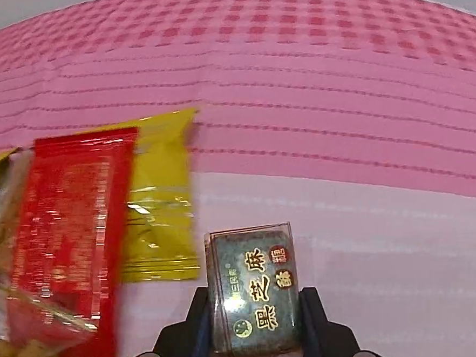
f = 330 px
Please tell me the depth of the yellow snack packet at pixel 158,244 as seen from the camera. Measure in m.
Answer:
Approximately 0.14 meters
